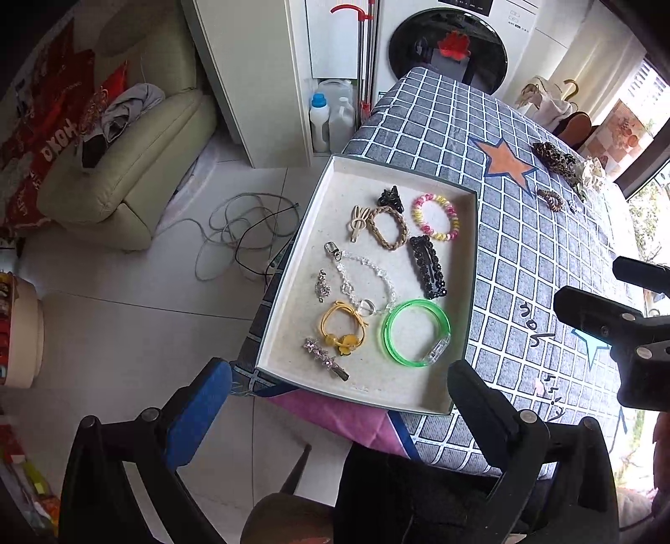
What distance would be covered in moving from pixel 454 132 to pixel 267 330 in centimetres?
47.3

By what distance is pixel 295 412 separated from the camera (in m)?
0.279

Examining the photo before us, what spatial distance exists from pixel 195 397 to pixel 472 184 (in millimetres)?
444

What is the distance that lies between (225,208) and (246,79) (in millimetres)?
560

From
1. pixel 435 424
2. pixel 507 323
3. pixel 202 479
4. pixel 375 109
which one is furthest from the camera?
pixel 202 479

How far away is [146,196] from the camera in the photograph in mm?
676

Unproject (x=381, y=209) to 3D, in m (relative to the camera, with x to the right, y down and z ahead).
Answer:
(0.059, -0.103, 0.335)

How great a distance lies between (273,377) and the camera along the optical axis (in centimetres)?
28.5

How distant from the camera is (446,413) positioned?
24.0 centimetres

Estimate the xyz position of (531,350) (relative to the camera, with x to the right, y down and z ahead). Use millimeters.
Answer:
(272, 90, 279)

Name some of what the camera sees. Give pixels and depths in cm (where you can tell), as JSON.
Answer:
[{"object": "crystal chain", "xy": [364, 275]}, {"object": "green bangle", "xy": [416, 332]}, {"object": "sofa", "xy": [125, 159]}, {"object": "braided tan tie", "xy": [389, 228]}, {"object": "yellow tie", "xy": [344, 329]}, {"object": "black clip", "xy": [426, 272], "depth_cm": 30.6}]

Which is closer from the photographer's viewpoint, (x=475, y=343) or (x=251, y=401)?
(x=475, y=343)

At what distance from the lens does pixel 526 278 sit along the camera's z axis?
0.310 meters

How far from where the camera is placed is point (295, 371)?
28.6 centimetres

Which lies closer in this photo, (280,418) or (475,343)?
(475,343)

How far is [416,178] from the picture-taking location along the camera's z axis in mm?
330

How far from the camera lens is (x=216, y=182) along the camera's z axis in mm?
1052

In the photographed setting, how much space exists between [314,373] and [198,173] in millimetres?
1213
